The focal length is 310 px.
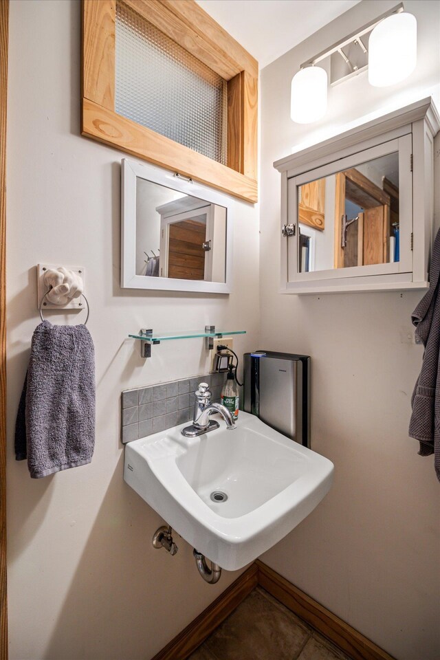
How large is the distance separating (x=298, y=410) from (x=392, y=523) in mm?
478

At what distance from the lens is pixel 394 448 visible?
1.05 m

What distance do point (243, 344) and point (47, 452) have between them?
0.87 meters

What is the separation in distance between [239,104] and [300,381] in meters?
1.22

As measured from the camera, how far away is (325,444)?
48.4 inches

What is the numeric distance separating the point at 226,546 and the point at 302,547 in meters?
0.86

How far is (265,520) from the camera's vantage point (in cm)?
72

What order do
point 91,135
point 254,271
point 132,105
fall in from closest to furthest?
1. point 91,135
2. point 132,105
3. point 254,271

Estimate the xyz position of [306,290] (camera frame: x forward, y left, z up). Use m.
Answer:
(1.11, -0.31, 0.14)

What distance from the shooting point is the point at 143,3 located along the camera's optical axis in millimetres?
1007

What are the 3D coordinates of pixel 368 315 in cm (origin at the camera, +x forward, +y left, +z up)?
(109, -53, 5)

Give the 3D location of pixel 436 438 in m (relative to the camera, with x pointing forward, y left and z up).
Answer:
(0.82, -0.58, -0.29)

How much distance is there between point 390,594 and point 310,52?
206 centimetres

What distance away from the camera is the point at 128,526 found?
0.99m

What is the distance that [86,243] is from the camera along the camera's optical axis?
2.86 feet

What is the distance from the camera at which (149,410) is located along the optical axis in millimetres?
1024

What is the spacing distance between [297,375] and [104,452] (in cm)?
73

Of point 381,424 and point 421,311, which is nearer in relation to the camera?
point 421,311

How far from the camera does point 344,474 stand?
1.18 metres

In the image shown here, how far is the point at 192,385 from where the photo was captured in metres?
1.16

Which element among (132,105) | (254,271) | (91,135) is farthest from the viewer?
(254,271)

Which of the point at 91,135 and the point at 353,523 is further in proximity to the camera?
the point at 353,523
